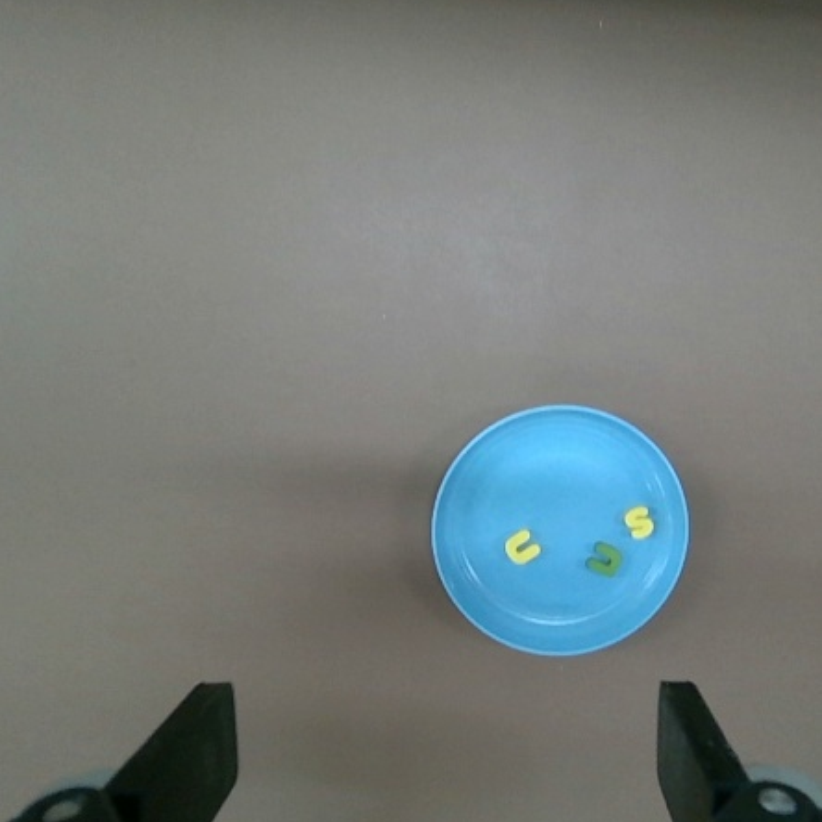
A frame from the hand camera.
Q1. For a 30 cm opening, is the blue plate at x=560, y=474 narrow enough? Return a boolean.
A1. True

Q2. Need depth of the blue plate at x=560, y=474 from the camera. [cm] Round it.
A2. 57 cm

